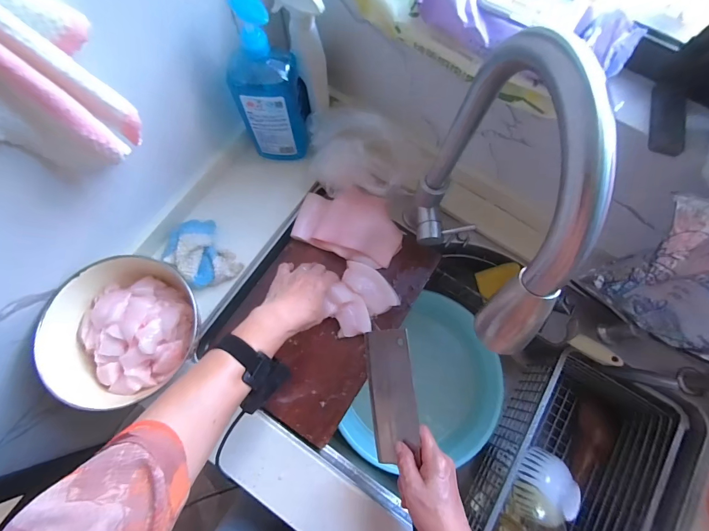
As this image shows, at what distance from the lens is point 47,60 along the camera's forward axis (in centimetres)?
27.9

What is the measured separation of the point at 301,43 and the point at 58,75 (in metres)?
0.298

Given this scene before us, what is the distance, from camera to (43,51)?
0.908ft

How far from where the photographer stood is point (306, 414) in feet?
1.721

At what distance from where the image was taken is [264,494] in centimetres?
47.7

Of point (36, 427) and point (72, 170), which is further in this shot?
point (36, 427)

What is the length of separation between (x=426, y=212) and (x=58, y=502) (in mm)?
501

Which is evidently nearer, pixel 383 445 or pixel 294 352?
pixel 383 445

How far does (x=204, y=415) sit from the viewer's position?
0.317 metres

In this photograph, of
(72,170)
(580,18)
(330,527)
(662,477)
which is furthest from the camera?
(662,477)

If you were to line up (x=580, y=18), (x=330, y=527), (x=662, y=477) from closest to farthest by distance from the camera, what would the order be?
(x=580, y=18)
(x=330, y=527)
(x=662, y=477)

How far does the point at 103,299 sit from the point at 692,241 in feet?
2.454

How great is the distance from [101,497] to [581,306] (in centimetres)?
65.9

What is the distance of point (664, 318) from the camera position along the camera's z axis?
471mm

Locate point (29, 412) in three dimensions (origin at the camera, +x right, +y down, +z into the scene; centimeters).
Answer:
(-51.7, 23.4, 53.9)

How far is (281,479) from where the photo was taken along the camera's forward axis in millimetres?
484

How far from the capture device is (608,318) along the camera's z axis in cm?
55.5

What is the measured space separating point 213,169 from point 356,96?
0.289 meters

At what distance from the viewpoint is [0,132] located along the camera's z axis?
305 mm

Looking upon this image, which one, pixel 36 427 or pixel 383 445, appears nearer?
pixel 383 445

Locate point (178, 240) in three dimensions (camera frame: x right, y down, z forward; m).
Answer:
(-0.280, -0.040, 0.539)

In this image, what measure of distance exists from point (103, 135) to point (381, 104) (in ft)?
1.406

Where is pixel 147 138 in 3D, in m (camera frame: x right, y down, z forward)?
(-0.288, -0.176, 0.471)
